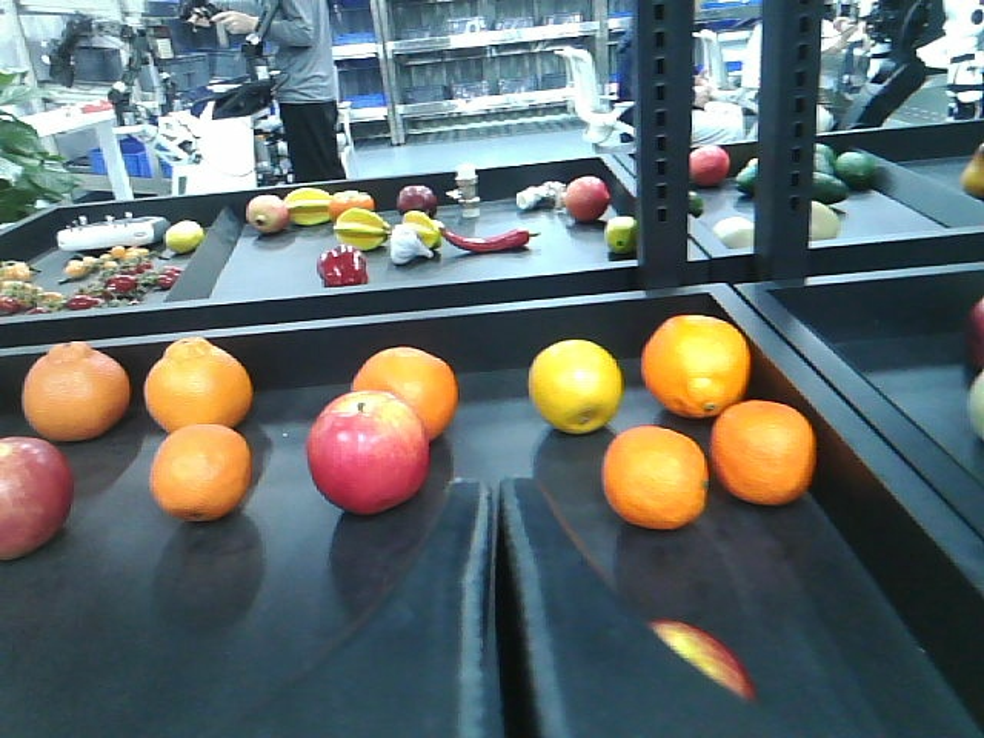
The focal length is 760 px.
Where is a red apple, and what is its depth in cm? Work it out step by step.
Pixel: (366, 438)
Edge pixels: (367, 391), (367, 514)
Size in the image = 514 − 391 = 123 px
True size ≈ 9.7 cm
Depth = focal length × true size / size in the image = 760 × 9.7 / 123 = 59.9 cm
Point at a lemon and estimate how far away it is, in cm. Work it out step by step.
Pixel: (575, 383)
Edge pixels: (541, 351), (609, 418)
Size in the image = √((609 − 541)² + (418 − 351)²) = 95 px
True size ≈ 8.5 cm
Depth = focal length × true size / size in the image = 760 × 8.5 / 95 = 68.0 cm
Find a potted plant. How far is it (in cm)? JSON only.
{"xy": [36, 177], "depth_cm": 227.9}
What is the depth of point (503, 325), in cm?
82.5
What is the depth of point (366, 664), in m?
0.069
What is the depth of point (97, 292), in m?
1.169
